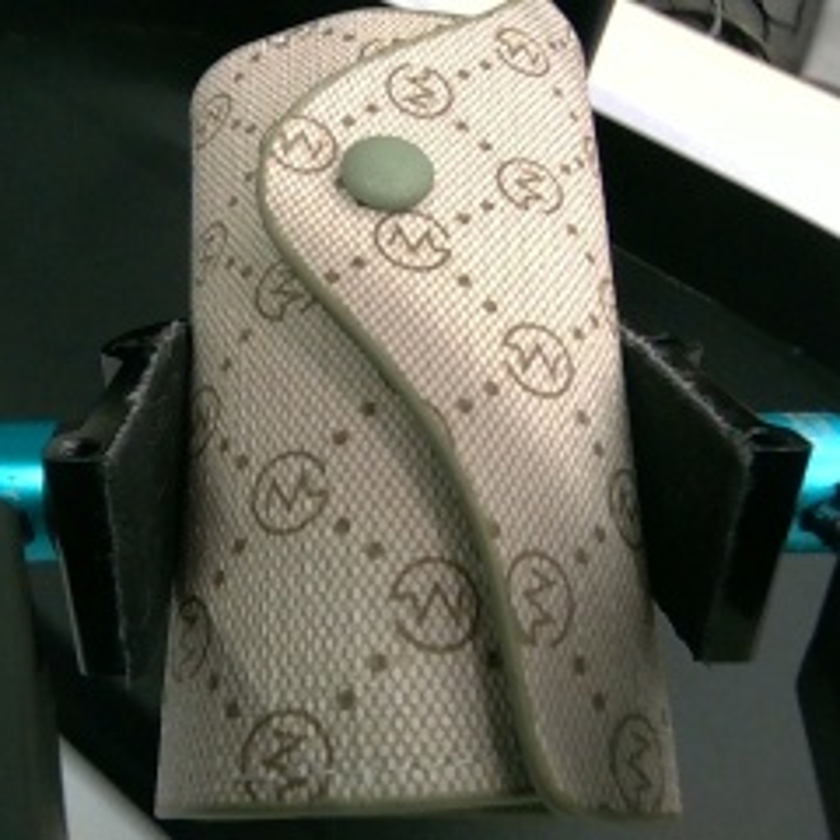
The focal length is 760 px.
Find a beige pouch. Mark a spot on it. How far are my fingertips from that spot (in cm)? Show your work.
Where the fingertips would meet: pixel (391, 463), depth ≈ 11.2 cm
Beige pouch: pixel (418, 670), depth ≈ 7.4 cm
Forward = object depth − fingertip depth = 7.4 − 11.2 = -3.8 cm
Right of the fingertips ≈ 0.0 cm
Down from the fingertips ≈ 1.8 cm
Distance = √(forward² + right² + down²) = √((-3.8)² + 0.0² + 1.8²) = 4.2 cm
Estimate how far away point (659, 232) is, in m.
0.169
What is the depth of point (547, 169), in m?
0.095
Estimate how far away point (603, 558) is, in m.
0.081
